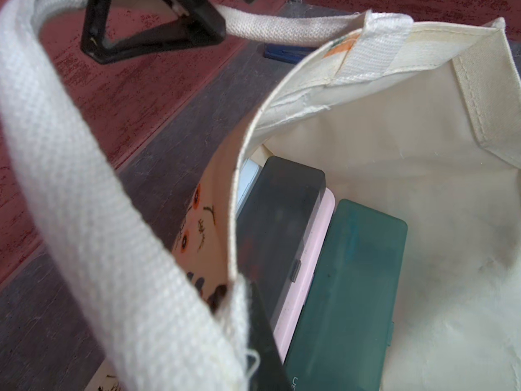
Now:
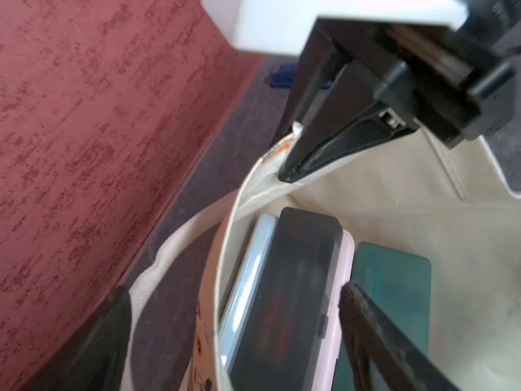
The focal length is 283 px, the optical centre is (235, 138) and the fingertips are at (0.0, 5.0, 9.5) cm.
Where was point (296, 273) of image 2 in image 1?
[274, 220]
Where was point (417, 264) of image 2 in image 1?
[394, 225]
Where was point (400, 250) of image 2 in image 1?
[379, 210]
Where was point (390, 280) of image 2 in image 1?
[365, 238]
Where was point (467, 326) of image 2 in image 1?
[435, 284]
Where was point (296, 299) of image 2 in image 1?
[271, 242]
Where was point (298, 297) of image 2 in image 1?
[273, 241]
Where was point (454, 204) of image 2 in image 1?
[465, 152]
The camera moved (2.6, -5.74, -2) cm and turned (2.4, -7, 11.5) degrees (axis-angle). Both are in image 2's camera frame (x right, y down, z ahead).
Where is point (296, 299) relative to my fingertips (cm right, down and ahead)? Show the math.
Same point in image 1: (271, 242)
Lens distortion: small, but non-square pixels can throw off triangulation
Depth ≈ 28.5 cm
Right of the camera ≈ 6.2 cm
Down from the camera ≈ 15.2 cm
From the fingertips = (right, down, depth) - fingertips = (6.2, 15.2, 28.5) - (0.0, 5.0, 9.5) = (6.2, 10.2, 19.0) cm
Is that point where the fingertips would close? no
